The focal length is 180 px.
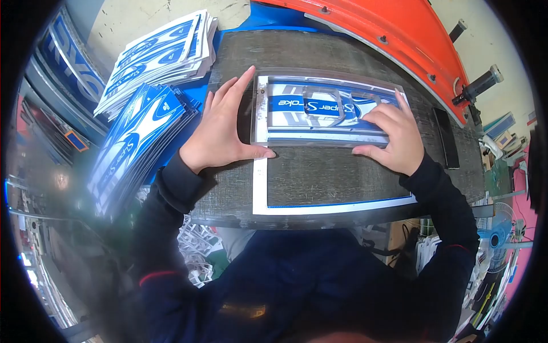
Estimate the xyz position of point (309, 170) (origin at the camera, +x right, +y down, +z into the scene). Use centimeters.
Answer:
(5.3, 0.0, 26.9)

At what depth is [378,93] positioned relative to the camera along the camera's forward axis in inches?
11.02

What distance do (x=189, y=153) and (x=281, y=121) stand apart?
0.146 m

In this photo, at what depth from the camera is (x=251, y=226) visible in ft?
0.820

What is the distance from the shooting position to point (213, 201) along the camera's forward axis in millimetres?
255

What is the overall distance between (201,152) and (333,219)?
21.5cm

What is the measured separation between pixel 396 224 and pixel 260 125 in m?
0.669

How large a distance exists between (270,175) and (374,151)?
168mm

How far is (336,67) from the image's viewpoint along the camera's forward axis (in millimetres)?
309

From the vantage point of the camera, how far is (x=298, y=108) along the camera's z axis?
273 mm

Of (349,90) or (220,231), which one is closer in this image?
(349,90)

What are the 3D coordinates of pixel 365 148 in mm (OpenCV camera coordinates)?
(144, -34, 250)

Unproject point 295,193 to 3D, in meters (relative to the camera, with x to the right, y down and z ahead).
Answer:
(0.030, 0.035, 0.261)

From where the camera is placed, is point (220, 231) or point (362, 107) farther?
point (220, 231)

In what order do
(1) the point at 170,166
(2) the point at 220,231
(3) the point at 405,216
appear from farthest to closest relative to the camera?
(2) the point at 220,231 → (3) the point at 405,216 → (1) the point at 170,166

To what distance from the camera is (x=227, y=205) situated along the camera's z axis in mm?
255

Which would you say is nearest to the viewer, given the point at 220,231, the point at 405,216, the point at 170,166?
the point at 170,166

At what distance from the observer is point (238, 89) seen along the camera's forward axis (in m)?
0.226

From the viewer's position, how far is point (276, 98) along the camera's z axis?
0.909ft

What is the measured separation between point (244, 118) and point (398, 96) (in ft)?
0.894

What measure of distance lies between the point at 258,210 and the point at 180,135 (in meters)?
0.198

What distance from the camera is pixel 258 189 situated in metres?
0.259
